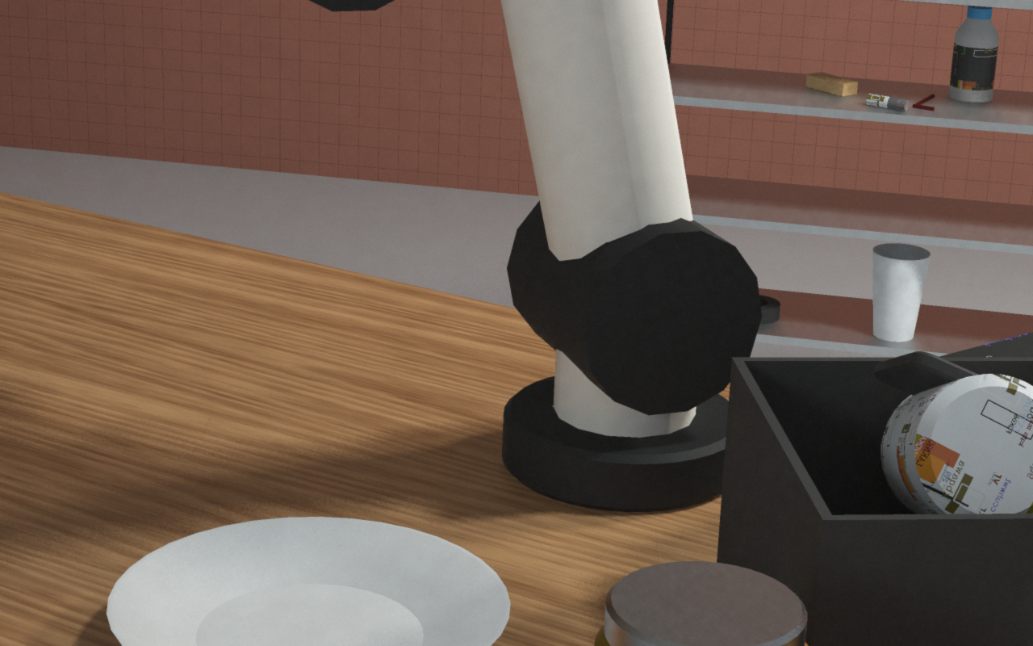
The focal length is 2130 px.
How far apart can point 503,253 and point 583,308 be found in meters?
2.846

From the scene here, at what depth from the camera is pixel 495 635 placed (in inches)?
39.61

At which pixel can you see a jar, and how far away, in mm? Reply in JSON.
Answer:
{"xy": [963, 447], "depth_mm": 986}

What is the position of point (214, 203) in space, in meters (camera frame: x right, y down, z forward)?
(-0.602, -0.237, 4.243)

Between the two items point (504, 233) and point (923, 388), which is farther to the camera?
point (504, 233)

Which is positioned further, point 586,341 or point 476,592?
point 586,341

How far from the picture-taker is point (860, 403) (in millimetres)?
1106

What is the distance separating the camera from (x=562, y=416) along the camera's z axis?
48.55 inches

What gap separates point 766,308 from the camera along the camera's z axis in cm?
273.2

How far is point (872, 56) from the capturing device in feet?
13.615

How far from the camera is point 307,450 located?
1.267 meters

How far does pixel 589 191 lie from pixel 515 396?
0.162 metres

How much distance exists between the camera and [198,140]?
4.499 m

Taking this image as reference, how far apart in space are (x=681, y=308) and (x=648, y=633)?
0.416 meters

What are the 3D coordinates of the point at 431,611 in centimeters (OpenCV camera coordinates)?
(-4.2, 14.4, 106.1)

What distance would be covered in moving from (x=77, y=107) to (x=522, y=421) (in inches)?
136.74

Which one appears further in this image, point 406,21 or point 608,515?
point 406,21

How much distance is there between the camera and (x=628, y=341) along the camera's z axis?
1.169 meters
